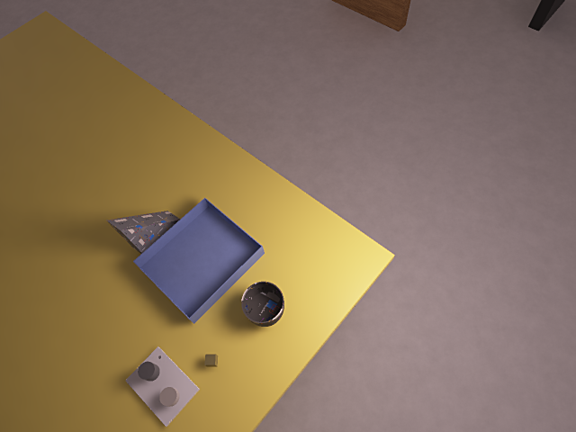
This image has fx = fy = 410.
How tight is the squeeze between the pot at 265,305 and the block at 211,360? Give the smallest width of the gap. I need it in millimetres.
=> Approx. 108 mm.
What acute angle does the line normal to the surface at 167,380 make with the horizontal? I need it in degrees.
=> Approx. 90 degrees.
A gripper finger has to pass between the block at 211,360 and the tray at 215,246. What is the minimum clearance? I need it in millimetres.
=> Approx. 88 mm.
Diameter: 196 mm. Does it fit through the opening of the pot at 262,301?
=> No.
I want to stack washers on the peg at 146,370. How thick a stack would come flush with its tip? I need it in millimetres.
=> Approx. 35 mm.
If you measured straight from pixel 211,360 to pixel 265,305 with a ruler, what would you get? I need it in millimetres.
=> Approx. 180 mm.
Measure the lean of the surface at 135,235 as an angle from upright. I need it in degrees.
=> Approx. 0 degrees.
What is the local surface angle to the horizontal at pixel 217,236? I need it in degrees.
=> Approx. 0 degrees.
